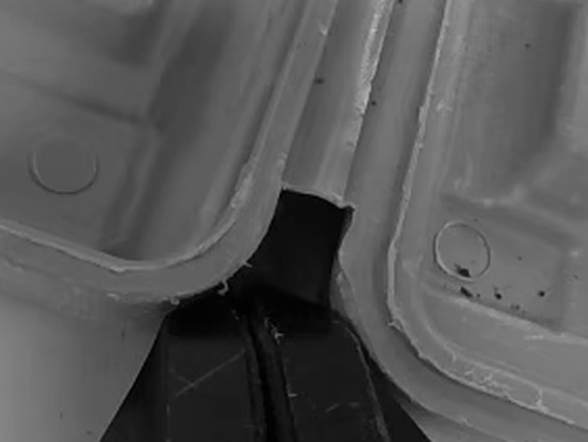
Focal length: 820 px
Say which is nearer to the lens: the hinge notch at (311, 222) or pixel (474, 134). The hinge notch at (311, 222)
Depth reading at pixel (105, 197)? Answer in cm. About 9.3 cm
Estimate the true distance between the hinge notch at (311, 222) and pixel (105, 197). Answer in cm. About 2.5 cm
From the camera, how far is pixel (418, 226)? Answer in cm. About 8.8 cm
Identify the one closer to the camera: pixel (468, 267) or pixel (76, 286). Pixel (76, 286)
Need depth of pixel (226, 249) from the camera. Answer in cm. About 8.2 cm
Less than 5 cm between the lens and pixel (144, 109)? No
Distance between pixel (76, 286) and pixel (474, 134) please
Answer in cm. About 5.9 cm
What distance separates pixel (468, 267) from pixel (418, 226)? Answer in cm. About 1.8 cm
